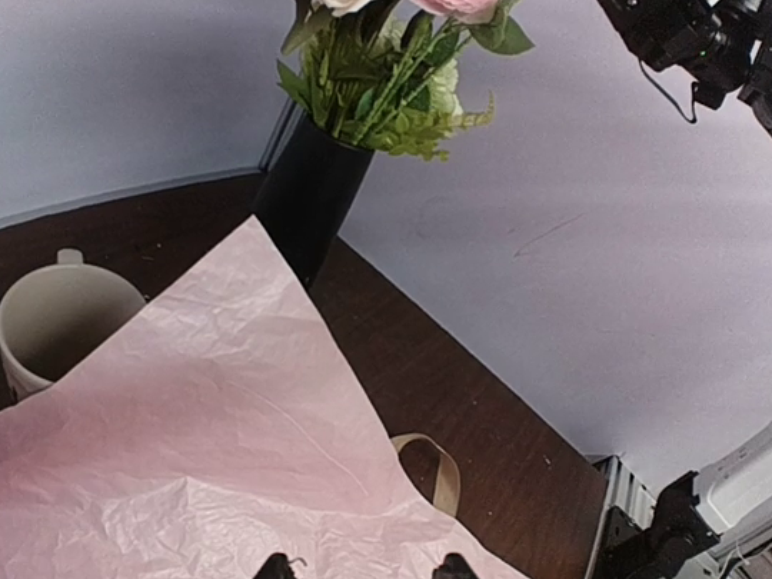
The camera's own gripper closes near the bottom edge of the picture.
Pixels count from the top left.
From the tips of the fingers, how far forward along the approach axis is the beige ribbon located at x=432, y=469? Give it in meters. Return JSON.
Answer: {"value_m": 0.302}
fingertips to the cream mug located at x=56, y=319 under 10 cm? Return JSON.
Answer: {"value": false}
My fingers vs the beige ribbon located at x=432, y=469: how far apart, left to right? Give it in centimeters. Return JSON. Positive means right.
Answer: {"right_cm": 6.8}
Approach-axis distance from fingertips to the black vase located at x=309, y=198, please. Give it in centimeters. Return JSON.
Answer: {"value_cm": 35.2}
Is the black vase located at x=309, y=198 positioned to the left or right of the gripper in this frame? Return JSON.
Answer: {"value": "left"}
